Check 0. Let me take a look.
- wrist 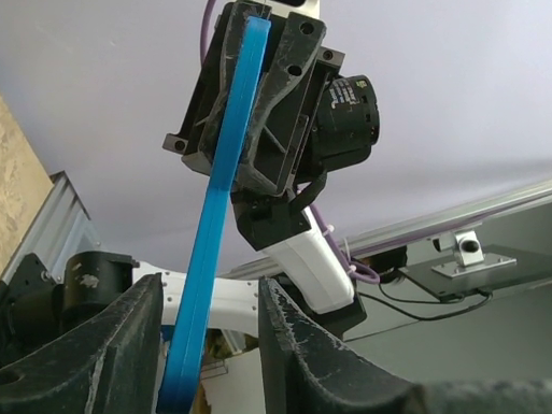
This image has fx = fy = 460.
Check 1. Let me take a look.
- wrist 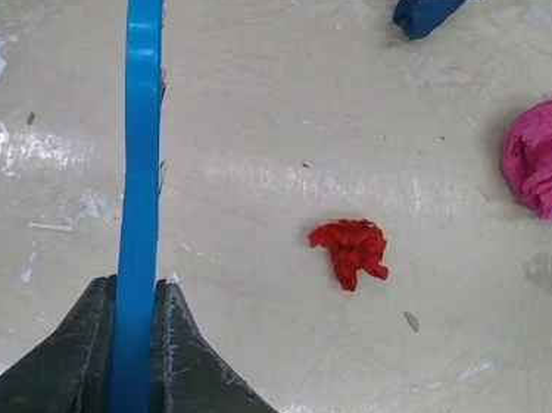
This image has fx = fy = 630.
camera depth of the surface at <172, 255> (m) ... 0.380
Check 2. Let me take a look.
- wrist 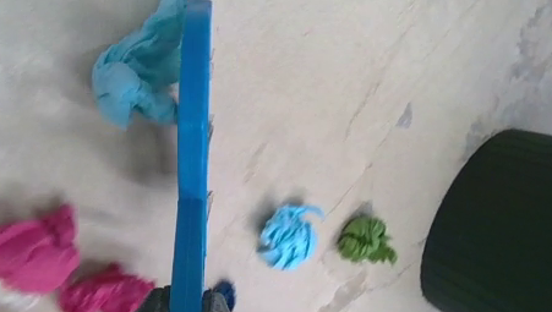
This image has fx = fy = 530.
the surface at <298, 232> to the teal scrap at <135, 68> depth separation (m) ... 0.103
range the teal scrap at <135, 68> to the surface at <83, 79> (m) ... 0.023
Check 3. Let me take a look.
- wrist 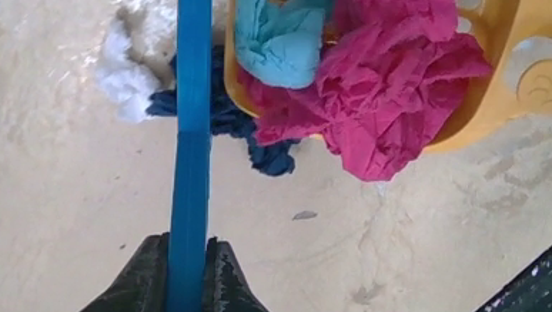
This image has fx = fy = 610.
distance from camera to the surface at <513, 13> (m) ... 0.223
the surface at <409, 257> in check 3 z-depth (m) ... 0.392
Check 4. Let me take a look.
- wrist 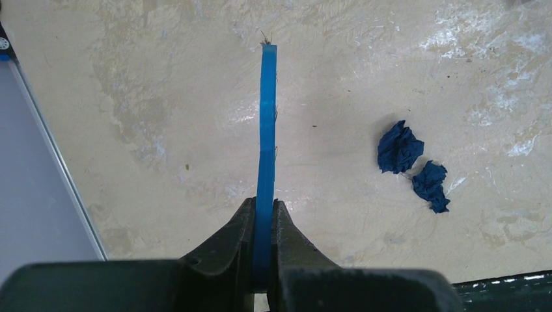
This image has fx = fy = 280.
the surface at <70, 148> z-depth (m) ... 0.389
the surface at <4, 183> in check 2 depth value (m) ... 0.196
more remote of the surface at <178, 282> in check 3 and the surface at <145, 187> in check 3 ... surface at <145, 187> in check 3
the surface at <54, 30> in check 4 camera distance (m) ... 0.354
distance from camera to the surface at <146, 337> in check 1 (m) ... 0.110
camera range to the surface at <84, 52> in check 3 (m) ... 0.311
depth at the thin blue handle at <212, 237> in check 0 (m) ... 0.135
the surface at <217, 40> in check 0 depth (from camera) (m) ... 0.268
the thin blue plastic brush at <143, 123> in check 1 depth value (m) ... 0.124
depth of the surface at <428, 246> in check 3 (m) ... 0.387
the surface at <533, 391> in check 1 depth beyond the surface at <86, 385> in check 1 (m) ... 0.340
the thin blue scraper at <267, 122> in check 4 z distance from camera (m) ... 0.147
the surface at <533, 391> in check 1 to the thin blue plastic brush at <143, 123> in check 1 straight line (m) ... 0.375
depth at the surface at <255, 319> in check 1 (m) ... 0.390
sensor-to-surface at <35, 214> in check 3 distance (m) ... 0.367
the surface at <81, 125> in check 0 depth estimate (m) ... 0.698
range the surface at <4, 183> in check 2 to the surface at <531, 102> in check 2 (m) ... 0.472
